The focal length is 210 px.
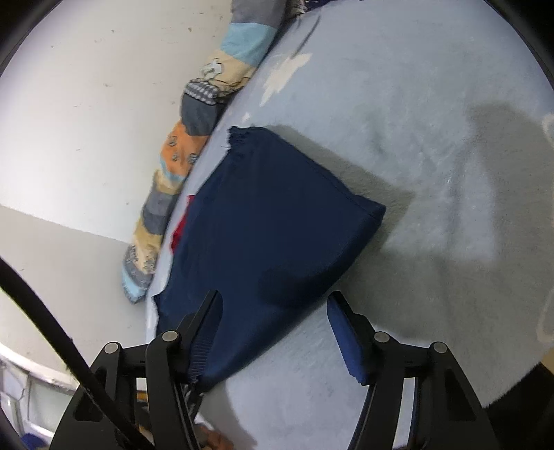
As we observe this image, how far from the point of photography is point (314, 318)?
0.141 m

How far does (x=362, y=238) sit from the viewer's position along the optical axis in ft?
0.374

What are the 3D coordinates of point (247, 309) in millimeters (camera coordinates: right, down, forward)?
(-23, 64, 179)

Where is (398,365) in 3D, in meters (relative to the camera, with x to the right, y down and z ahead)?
(0.042, 0.043, 0.052)

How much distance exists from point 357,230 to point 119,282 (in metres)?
1.530

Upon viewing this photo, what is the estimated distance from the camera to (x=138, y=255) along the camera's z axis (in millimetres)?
930

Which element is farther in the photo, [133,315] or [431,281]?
[133,315]

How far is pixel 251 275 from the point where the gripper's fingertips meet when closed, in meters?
0.059

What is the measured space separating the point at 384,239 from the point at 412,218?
0.070ft

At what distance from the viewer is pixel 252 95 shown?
38.5 centimetres

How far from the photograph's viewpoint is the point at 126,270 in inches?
39.74

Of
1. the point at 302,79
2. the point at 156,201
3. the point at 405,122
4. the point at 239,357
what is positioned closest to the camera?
the point at 405,122

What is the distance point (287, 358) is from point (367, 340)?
104 mm

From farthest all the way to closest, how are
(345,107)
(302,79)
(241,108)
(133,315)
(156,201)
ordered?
(133,315) > (156,201) > (241,108) > (302,79) > (345,107)

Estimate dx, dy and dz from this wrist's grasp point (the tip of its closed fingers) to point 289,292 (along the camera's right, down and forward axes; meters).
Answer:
(0.010, 0.001, 0.013)

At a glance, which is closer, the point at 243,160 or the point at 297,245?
the point at 297,245

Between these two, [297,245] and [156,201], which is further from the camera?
[156,201]

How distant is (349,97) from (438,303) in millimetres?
175

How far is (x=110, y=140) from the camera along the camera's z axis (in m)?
0.897

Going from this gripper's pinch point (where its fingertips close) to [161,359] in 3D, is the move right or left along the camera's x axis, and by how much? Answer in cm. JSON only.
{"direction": "left", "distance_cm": 4.0}

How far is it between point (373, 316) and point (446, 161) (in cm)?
9.9

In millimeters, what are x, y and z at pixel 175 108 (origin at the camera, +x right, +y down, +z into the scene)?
(-563, -739, 952)

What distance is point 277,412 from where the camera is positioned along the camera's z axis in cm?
14.4

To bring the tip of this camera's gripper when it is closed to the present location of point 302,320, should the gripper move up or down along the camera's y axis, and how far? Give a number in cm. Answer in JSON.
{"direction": "down", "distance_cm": 2.5}

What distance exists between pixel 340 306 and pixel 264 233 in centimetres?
10.3

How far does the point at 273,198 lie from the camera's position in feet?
0.601

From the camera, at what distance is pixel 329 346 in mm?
125
